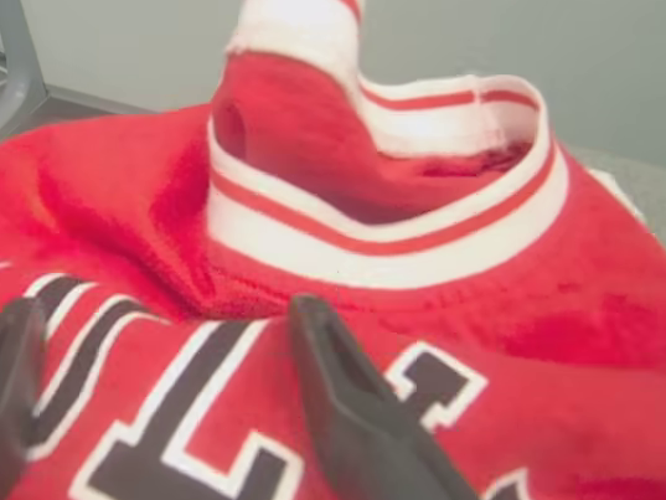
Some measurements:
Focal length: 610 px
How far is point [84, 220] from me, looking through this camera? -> About 0.113 m from the camera.
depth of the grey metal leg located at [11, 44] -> Estimated at 0.732 m.
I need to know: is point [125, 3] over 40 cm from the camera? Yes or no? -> Yes.
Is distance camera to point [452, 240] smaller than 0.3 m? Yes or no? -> Yes.
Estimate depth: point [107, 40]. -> Roughly 0.695 m.
